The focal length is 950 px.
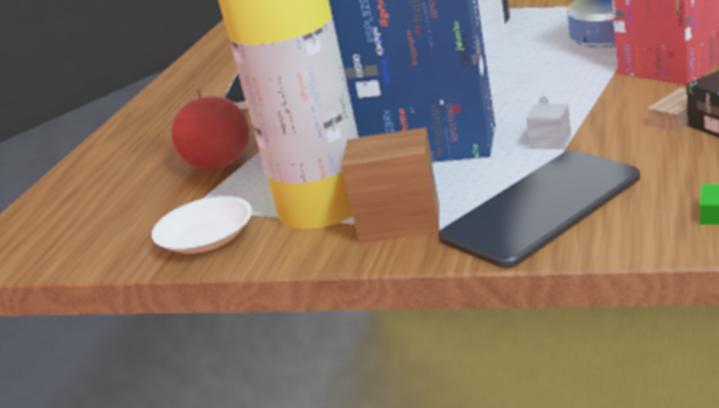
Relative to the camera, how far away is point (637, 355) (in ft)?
5.289

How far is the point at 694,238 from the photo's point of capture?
617 millimetres

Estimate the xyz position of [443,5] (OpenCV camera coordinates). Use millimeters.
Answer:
(64, -152, 723)

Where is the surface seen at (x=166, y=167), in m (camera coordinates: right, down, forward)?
(-0.179, -0.034, 0.894)

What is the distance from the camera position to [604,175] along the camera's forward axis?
0.699 metres

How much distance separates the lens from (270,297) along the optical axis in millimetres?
690

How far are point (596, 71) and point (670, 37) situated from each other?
9.2cm

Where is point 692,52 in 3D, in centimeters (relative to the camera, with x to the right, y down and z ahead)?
(29.3, -13.4, 82.0)

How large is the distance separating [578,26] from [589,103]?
0.485 feet

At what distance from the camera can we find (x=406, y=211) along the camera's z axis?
0.683 metres

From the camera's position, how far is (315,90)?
0.686 m

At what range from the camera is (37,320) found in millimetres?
2129

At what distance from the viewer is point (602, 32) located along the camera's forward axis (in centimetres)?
93.7

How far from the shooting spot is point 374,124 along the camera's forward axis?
30.91 inches

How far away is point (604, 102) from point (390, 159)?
26.6cm
